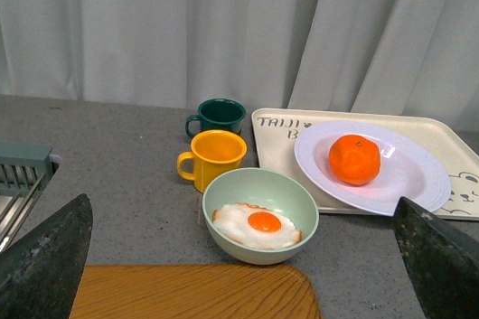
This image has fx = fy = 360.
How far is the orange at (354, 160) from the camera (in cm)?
54.4
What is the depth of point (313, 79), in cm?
66.9
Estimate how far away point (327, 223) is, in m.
0.484
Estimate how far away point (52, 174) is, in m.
0.590
